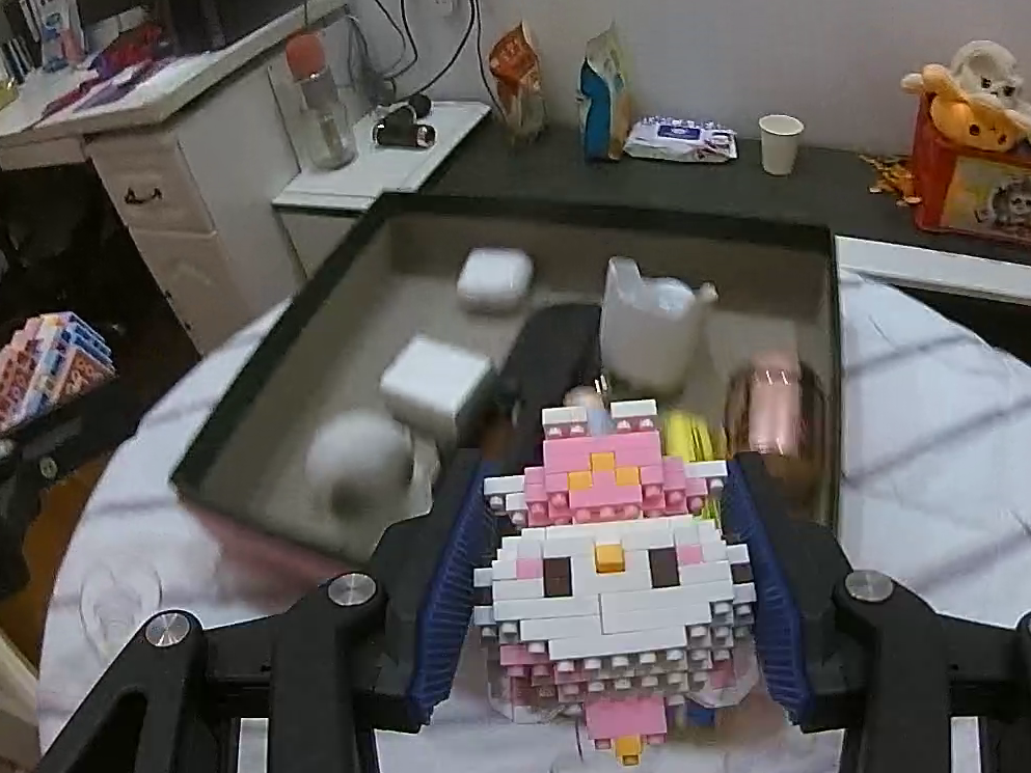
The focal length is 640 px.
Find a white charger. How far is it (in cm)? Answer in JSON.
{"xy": [436, 379], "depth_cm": 31.5}
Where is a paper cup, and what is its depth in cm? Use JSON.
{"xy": [781, 142], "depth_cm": 102.7}
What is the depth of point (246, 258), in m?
1.05
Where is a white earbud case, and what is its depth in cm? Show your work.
Location: (495, 277)
Opposite edges: (457, 281), (533, 281)
Span in the image = 533 - 457 = 76 px
Physical span ~ 4.6 cm
Depth = focal length * physical span / span in the image = 640 * 4.6 / 76 = 38.7 cm
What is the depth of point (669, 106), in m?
1.19
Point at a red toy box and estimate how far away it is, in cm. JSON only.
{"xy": [1012, 189], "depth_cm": 83.3}
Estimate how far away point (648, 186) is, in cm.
106.2
